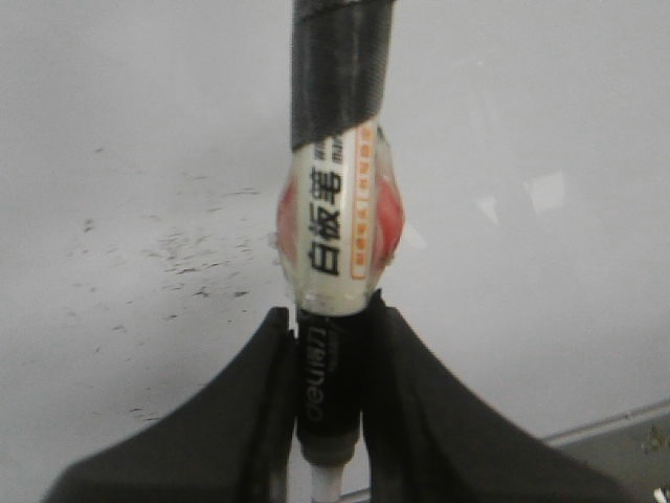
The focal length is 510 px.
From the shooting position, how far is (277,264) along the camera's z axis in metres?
0.269

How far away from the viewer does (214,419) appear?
2.89 inches

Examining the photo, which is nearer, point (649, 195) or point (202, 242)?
point (202, 242)

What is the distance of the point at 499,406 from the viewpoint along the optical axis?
365 millimetres

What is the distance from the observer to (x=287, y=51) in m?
0.213

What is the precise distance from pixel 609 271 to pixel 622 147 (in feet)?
0.272

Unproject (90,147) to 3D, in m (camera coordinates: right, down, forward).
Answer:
(-0.106, -0.035, 0.223)

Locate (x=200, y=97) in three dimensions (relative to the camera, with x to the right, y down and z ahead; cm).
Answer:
(-5.7, -5.5, 21.8)

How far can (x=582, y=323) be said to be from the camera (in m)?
0.329

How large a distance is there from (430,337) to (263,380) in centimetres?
24.3

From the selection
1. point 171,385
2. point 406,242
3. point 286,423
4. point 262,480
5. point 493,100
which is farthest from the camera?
point 171,385

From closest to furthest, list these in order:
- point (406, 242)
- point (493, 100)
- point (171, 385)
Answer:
point (493, 100) → point (406, 242) → point (171, 385)

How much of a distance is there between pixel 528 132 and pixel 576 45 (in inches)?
1.66

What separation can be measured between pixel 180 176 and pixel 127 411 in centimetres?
16.4

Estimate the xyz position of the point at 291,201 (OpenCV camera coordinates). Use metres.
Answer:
(-0.008, -0.005, 0.098)

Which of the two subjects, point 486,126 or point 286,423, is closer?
point 286,423

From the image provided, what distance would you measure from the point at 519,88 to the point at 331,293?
17.8 cm

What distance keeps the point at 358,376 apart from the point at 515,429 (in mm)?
42

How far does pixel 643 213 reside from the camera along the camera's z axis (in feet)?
0.938

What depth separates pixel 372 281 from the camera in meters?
0.104

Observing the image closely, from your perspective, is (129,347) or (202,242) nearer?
(202,242)

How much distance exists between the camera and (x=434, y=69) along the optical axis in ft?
0.740

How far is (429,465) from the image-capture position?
0.068 meters
